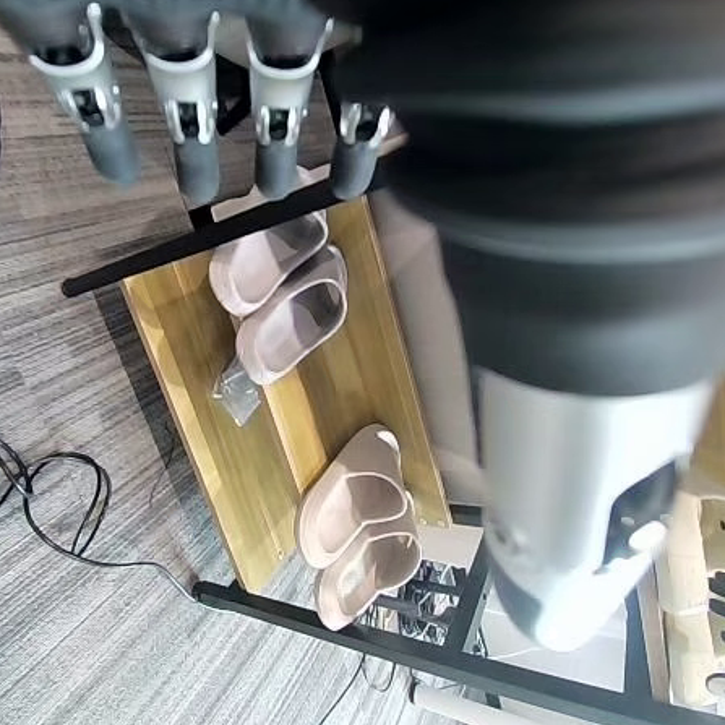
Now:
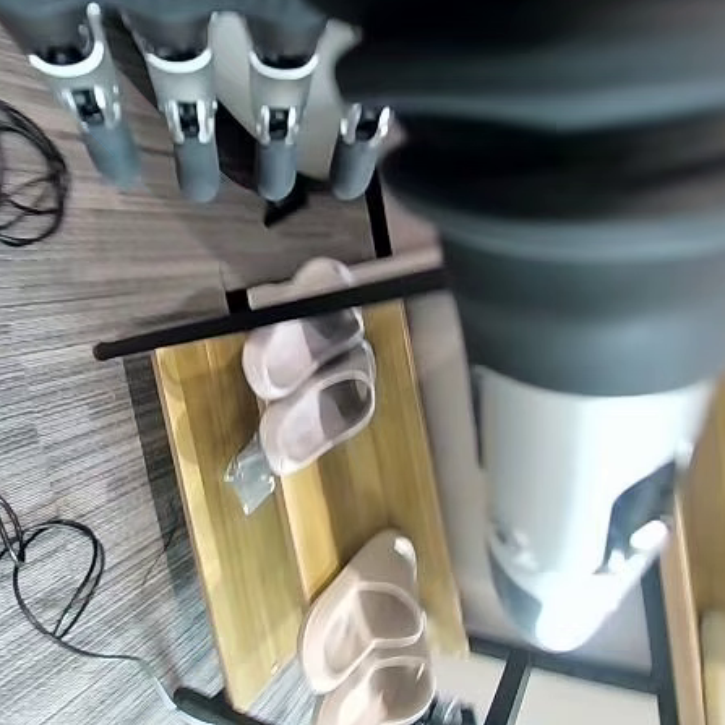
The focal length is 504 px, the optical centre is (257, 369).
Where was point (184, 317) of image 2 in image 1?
[148, 242]
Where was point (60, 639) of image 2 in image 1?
[80, 556]
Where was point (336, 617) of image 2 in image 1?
[328, 504]
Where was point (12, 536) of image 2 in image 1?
[16, 472]
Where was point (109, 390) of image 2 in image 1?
[85, 325]
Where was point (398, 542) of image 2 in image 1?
[381, 434]
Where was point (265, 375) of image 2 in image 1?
[234, 291]
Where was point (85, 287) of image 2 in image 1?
[39, 222]
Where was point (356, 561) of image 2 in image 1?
[342, 456]
